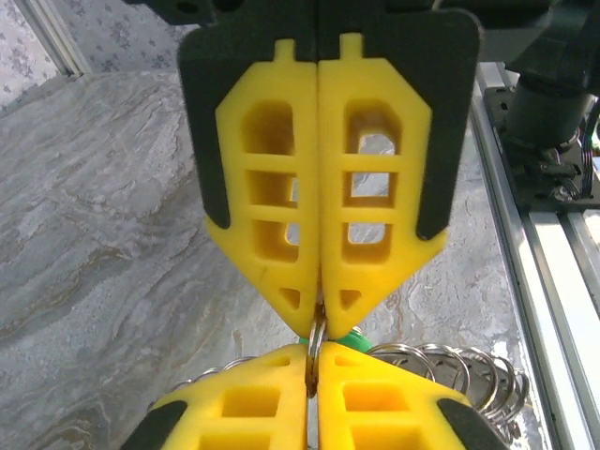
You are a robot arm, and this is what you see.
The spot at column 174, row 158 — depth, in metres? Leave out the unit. 0.441
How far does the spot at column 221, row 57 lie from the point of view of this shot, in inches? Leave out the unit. 2.6
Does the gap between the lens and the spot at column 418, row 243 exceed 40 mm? yes
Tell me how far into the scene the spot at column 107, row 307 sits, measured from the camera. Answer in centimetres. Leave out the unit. 30.8
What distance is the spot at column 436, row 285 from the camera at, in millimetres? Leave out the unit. 281
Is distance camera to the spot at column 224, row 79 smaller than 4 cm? no
